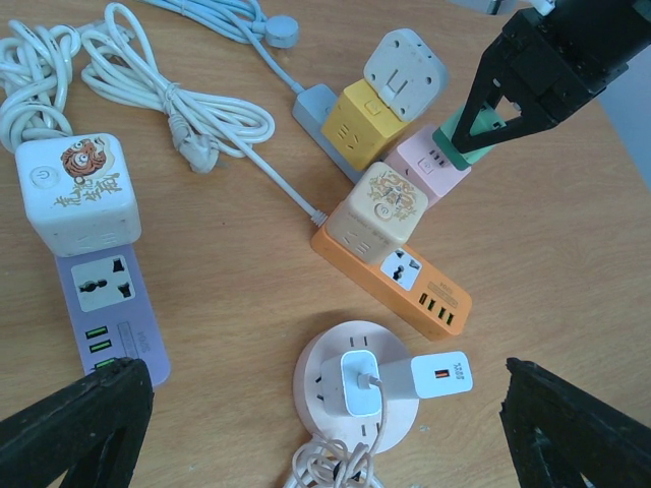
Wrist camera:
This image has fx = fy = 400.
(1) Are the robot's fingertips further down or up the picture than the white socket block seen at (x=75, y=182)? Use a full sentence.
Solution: The robot's fingertips are further down in the picture.
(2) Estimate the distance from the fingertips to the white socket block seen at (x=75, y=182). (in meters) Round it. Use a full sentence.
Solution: From the end effector fingertips to the white socket block seen at (x=75, y=182) it is 0.21 m.
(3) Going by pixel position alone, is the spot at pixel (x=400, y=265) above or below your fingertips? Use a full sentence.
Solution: The spot at pixel (x=400, y=265) appears above the fingertips in the camera image.
